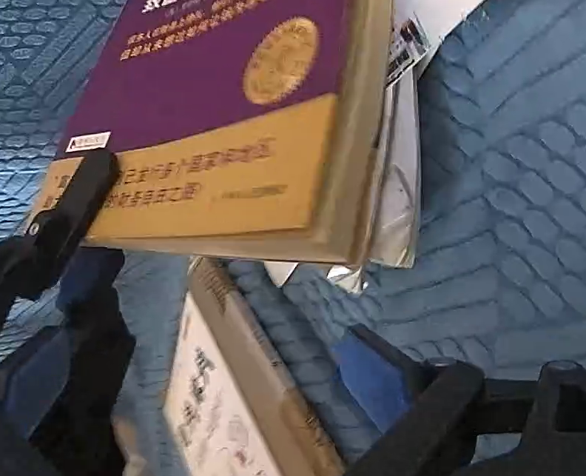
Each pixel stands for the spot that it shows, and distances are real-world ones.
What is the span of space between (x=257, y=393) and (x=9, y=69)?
9.83 inches

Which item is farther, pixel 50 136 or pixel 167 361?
pixel 167 361

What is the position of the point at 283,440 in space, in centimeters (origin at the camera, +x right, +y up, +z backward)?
(-0.2, -10.5, -27.3)

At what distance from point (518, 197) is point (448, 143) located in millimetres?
34

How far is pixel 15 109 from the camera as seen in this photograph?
0.31 m

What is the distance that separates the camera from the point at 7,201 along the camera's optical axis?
380mm

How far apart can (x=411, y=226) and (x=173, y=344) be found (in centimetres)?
28.9

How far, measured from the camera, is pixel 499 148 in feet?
0.54

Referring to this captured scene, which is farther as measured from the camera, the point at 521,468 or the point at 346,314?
the point at 346,314

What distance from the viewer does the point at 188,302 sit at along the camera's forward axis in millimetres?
360

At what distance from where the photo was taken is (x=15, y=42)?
29.3 cm

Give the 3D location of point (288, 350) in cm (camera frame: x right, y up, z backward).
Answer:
(-0.1, -6.1, -29.4)

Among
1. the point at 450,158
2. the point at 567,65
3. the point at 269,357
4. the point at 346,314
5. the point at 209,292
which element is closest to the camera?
the point at 567,65

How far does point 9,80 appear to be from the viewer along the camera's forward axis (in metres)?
0.30

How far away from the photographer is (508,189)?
164mm

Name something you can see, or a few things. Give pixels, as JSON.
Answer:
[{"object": "gold band", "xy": [255, 174]}]

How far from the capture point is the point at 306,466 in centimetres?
25.8

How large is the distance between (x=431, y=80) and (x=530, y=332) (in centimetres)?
9.2
